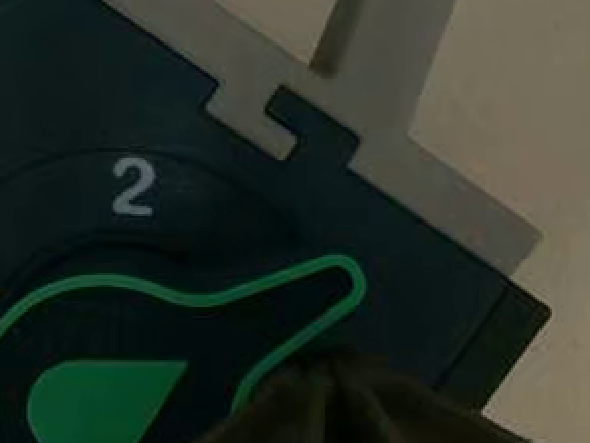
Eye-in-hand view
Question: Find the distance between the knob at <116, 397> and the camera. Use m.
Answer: 0.132 m

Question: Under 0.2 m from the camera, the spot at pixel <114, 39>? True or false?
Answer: true

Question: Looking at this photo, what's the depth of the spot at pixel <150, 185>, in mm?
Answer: 147 mm

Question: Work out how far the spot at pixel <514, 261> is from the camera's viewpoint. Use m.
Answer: 0.157 m

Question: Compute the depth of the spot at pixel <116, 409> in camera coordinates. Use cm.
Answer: 13.2 cm

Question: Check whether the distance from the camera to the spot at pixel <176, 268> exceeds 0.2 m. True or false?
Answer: false

